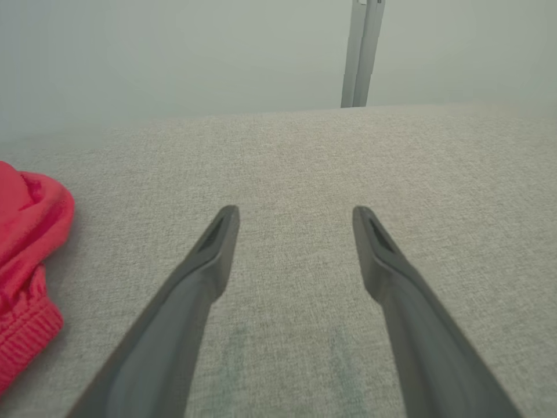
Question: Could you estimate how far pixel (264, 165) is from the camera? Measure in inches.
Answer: 9.4 inches

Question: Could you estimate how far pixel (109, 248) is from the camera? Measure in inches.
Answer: 6.8 inches

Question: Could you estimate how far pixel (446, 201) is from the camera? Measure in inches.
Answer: 8.0 inches

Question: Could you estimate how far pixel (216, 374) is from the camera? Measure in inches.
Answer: 4.9 inches

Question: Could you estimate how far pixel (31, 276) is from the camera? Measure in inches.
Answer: 5.4 inches

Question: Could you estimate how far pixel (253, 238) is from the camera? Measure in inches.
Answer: 7.0 inches

